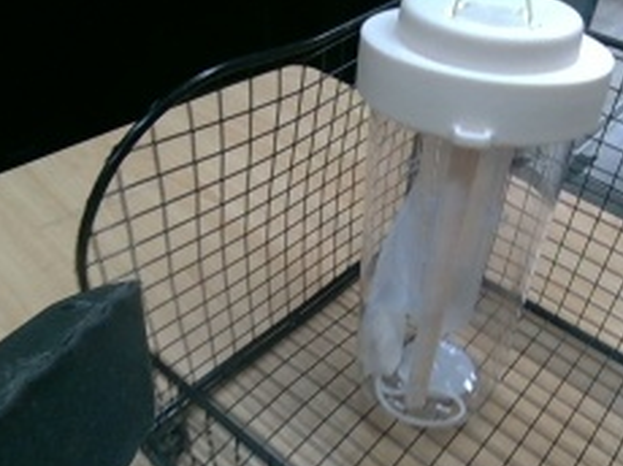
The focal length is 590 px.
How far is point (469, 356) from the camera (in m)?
0.249
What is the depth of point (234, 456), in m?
0.266
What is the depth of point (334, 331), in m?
0.325
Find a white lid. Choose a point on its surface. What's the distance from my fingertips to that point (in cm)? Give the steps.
Where the fingertips would meet: pixel (435, 296), depth ≈ 11.2 cm
White lid: pixel (483, 66), depth ≈ 16.8 cm
Ahead = object depth - fingertip depth = 16.8 - 11.2 = 5.6 cm
Right of the fingertips ≈ 1.8 cm
Down from the fingertips ≈ -6.2 cm
Straight-line distance = √(ahead² + right² + down²) = √(5.6² + 1.8² + (-6.2)²) = 8.5 cm
